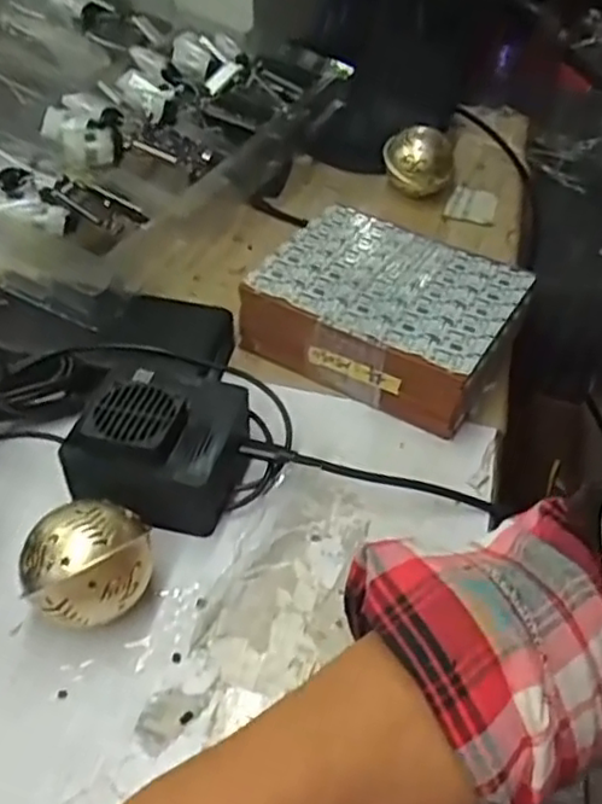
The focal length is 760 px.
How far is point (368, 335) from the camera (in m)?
0.458
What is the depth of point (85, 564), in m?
0.318
